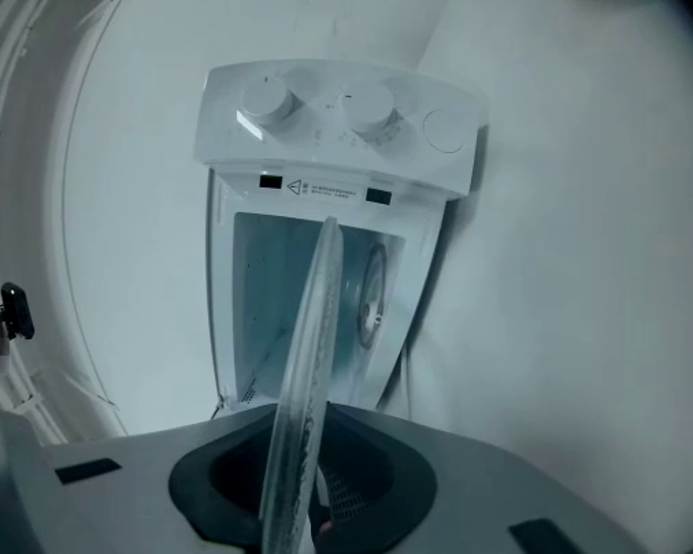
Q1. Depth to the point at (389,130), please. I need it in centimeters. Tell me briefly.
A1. Roughly 14.7 cm from the viewpoint.

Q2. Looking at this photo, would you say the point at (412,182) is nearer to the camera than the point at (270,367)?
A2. Yes

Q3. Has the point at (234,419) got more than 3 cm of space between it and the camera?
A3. Yes

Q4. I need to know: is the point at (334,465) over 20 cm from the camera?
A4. No

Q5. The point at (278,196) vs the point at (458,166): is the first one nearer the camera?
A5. No

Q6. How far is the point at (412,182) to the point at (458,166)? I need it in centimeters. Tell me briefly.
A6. Straight line: 4.1 cm.

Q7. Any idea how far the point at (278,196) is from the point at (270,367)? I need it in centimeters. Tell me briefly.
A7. About 31.3 cm, straight-line.

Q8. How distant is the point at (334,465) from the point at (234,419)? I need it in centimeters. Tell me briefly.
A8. Looks like 5.3 cm.

